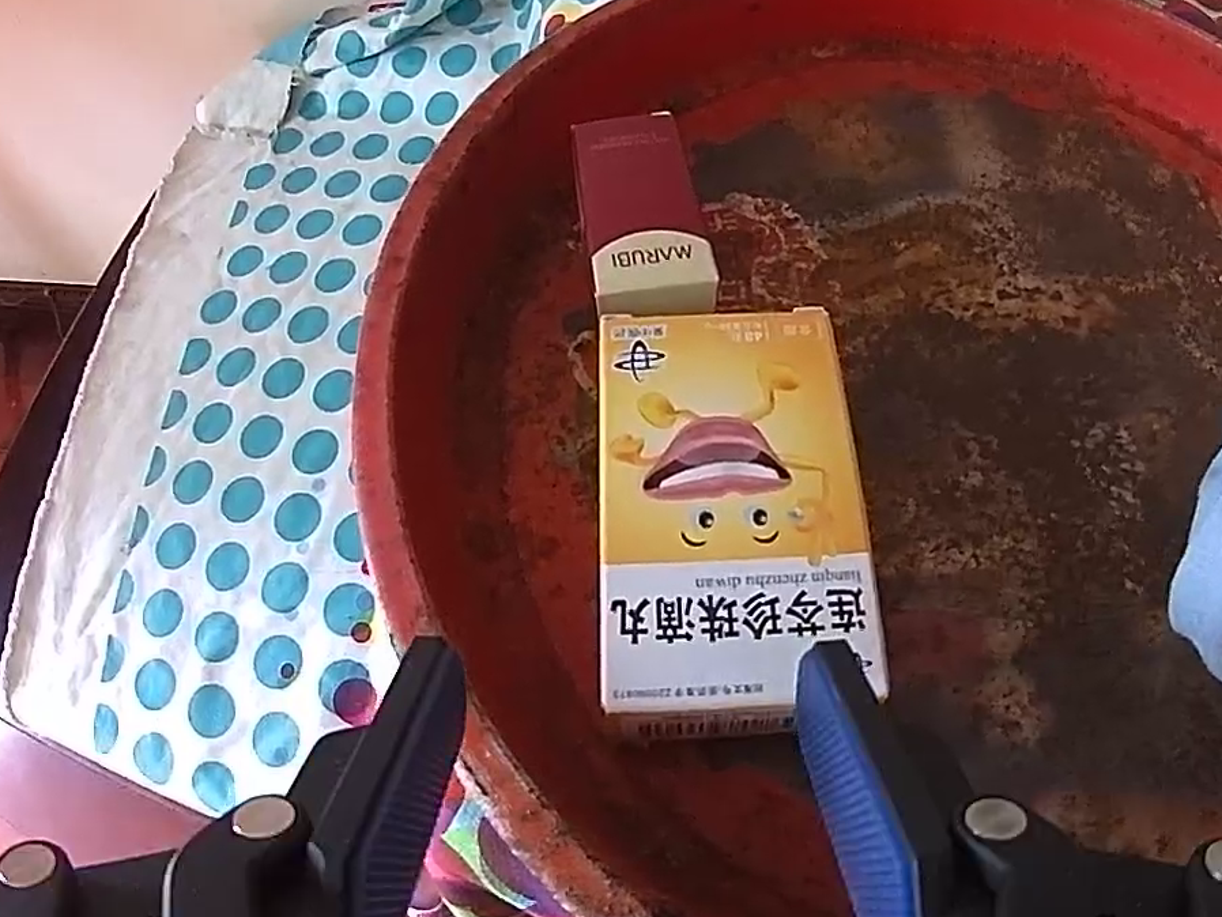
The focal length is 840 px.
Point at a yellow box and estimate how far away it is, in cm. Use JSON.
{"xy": [727, 478], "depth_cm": 15.7}
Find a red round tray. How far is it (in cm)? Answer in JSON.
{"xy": [1060, 219], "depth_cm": 22.4}
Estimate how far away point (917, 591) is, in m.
0.174
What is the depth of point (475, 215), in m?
0.204
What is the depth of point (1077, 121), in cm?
24.7
